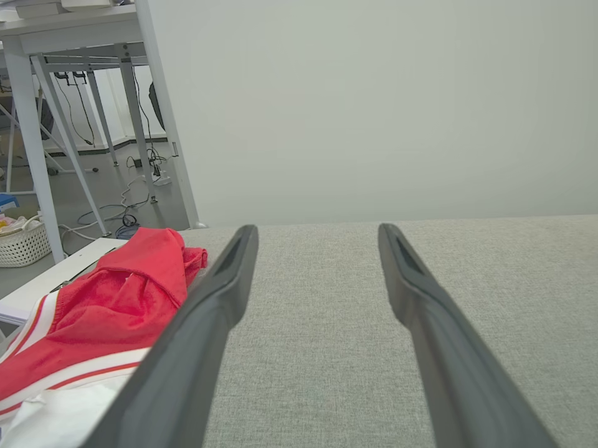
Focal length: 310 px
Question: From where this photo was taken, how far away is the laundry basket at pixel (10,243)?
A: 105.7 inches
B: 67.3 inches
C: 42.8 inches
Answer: C

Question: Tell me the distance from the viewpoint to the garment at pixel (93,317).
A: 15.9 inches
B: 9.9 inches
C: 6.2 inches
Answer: B

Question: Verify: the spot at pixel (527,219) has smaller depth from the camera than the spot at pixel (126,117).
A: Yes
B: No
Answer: A

